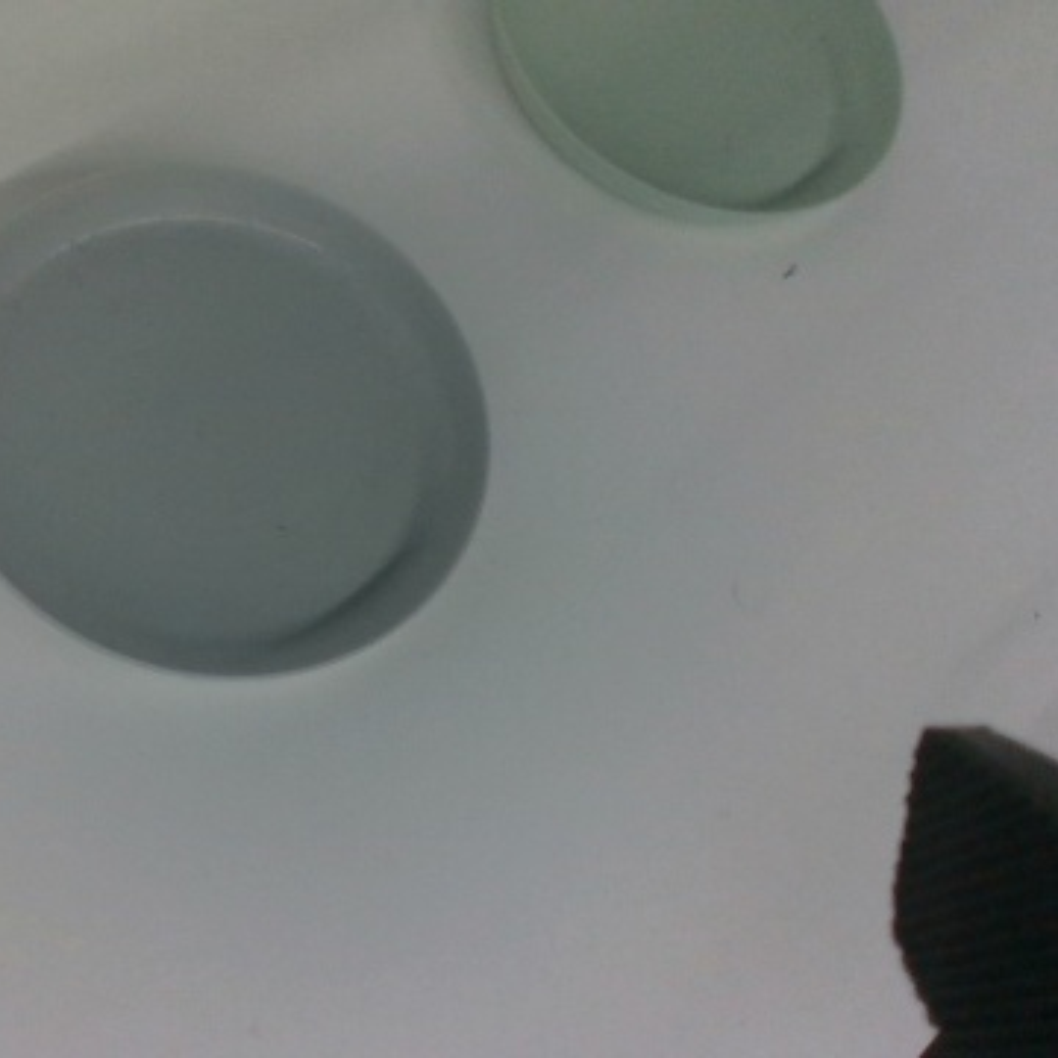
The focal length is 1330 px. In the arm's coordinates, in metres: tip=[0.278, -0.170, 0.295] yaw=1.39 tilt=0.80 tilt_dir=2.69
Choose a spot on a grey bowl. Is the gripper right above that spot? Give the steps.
Grey bowl: at (207, 418)
Spot straight below the gripper: (97, 1013)
Offset right in the picture ≈ 0.032 m
Offset up in the picture ≈ 0.188 m
Picture right, in the arm's axes = (cos(yaw), sin(yaw)) = (cos(1.39), sin(1.39)) = (0.180, 0.984)
Picture up, in the arm's axes = (-sin(yaw), cos(yaw)) = (-0.984, 0.180)
Move = offset right · picture right + offset up · picture up = 0.032 · (0.180, 0.984) + 0.188 · (-0.984, 0.180) = (-0.179, 0.065) m
Target = tip + move = (0.278, -0.170) + (-0.179, 0.065) = (0.099, -0.105) m
Distance to move = √((-0.179)² + 0.065²) = 0.190 m
Lined up (within 0.02 m)? 0.190 ≥ 0.02, so no
